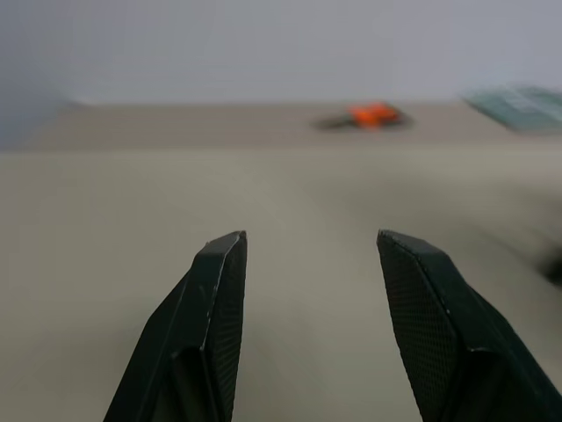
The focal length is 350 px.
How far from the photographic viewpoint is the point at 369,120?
0.564 metres

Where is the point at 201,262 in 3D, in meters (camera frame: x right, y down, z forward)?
(-0.017, 0.011, 0.076)

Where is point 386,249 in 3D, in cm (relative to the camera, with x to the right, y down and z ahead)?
(2.9, 1.0, 9.5)

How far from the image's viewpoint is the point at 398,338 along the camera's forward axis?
89mm

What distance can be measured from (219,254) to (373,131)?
503 mm

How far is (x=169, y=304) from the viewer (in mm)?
68

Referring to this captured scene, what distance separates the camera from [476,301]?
0.065m

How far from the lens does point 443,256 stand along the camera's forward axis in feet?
0.248

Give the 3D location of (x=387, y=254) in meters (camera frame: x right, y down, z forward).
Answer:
(0.029, 0.011, 0.095)

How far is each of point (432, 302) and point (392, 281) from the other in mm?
25

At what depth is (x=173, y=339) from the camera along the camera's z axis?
61 millimetres

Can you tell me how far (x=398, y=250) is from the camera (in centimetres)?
8.6

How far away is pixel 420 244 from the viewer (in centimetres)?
8.4

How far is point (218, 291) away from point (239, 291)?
0.019 m

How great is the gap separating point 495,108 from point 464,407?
2.262 feet

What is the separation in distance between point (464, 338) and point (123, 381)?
0.058m

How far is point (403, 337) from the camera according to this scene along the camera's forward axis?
85 mm

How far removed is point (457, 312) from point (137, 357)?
0.190ft
